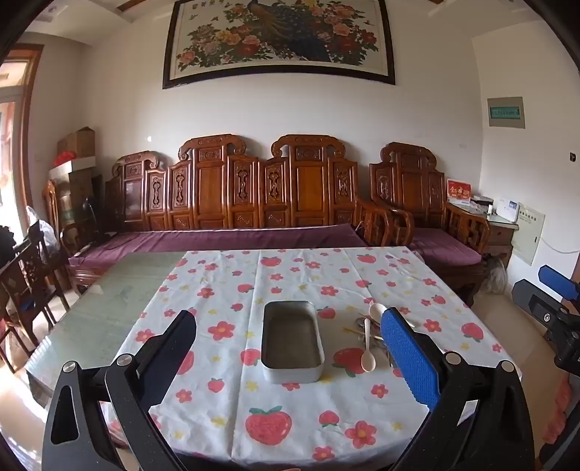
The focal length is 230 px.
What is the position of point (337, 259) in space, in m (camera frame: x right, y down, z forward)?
(0.184, 0.093, 0.872)

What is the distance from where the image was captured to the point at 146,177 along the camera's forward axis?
150.8 centimetres

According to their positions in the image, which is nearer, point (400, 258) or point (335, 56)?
point (400, 258)

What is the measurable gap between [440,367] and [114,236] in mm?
1989

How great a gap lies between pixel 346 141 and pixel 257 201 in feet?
2.565

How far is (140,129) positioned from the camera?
142.7cm

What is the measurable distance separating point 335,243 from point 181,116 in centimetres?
145.3

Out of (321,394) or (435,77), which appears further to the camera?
(435,77)

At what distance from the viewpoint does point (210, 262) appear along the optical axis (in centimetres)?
85.1

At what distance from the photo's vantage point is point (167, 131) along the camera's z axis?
1461mm

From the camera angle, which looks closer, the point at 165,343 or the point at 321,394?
the point at 165,343

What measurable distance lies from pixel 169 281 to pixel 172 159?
1.223m

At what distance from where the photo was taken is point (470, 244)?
123.6 cm

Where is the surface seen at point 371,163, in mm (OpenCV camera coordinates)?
(603, -536, 1564)

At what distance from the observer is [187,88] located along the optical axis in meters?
1.349

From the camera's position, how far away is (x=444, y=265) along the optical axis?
1.054m

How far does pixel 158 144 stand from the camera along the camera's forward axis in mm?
1489

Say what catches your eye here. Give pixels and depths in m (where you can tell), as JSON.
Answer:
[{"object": "tablecloth", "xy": [274, 402], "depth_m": 0.332}, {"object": "carved wooden bench", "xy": [251, 191], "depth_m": 1.547}, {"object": "glass-topped table", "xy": [114, 302]}, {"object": "empty grey metal tin", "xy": [292, 341], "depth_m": 0.485}]
